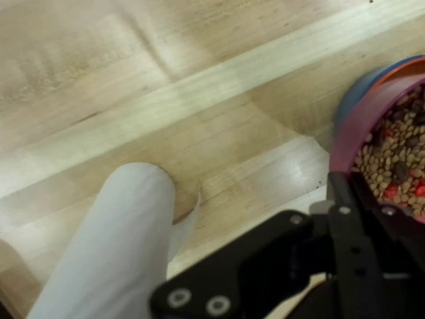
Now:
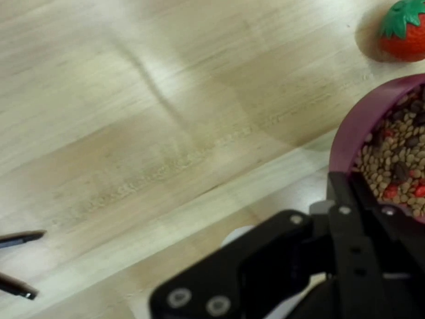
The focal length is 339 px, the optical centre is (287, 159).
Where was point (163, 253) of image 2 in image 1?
[37, 187]
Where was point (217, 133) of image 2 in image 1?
[90, 50]
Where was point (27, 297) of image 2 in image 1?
out of view
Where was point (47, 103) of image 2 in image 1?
out of view
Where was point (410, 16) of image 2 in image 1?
out of view
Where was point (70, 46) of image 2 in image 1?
out of view
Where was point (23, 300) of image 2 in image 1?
out of view
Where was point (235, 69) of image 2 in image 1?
out of view
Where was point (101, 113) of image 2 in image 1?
out of view
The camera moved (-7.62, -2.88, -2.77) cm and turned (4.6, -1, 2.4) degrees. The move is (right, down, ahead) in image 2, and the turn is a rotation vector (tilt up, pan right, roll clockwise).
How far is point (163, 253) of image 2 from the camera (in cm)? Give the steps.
Same point in image 1: (37, 187)
Lens distortion: small
Without the rotation = (37, 187) rotated by (-4.6, 1, -2.4) degrees = (45, 224)
Shift in x = 45 − 163 = -118 px
Pixels from centre = 45 − 287 = -242 px
Depth = (focal length × move right − pixels from centre × move ahead) / shift = (339 × (-7.62) − (-242) × (-2.77)) / (-118) = (-2583.18 − 670.34) / (-118) = -3253.52 / (-118) = 27.6 cm
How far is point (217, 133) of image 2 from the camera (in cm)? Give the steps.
Same point in image 1: (90, 50)
Lens distortion: small
Without the rotation = (90, 50) rotated by (-4.6, 1, -2.4) degrees = (98, 88)
Shift in x = 98 − 217 = -119 px
Pixels from centre = 98 − 287 = -189 px
Depth = (focal length × move right − pixels from centre × move ahead) / shift = (339 × (-7.62) − (-189) × (-2.77)) / (-119) = (-2583.18 − 523.53) / (-119) = -3106.71 / (-119) = 26.1 cm
